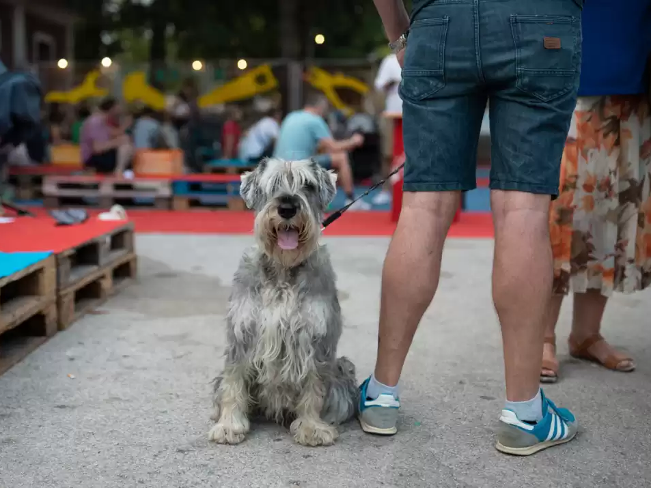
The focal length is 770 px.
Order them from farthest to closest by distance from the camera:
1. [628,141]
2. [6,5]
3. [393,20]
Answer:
1. [6,5]
2. [628,141]
3. [393,20]

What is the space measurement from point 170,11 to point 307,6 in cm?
485

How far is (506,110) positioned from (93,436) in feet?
5.80

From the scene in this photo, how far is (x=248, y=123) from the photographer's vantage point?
15.5 metres

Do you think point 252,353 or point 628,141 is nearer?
point 252,353

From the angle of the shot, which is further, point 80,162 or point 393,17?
point 80,162

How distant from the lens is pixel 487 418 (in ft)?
9.48

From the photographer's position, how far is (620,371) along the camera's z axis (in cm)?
349

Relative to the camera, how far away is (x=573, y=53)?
7.89 ft

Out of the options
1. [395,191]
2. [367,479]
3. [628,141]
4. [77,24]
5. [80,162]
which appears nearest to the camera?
[367,479]

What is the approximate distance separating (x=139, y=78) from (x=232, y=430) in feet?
43.8

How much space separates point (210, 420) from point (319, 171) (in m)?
0.99

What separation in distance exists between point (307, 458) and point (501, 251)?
92cm

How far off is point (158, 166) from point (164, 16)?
14448 millimetres

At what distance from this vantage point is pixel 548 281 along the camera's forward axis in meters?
2.52

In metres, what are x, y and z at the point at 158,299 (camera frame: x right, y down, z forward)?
(-1.06, 0.36, 4.86)

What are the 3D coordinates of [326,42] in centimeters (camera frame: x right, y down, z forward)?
(2, -644, 2463)

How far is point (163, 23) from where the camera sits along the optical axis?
2428cm

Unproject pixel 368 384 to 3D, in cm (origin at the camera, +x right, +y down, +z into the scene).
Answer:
(15, 50, 276)

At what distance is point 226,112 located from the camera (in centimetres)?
1519

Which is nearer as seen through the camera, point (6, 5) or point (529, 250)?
point (529, 250)

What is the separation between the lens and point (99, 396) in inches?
121

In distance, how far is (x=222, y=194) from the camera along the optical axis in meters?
10.7
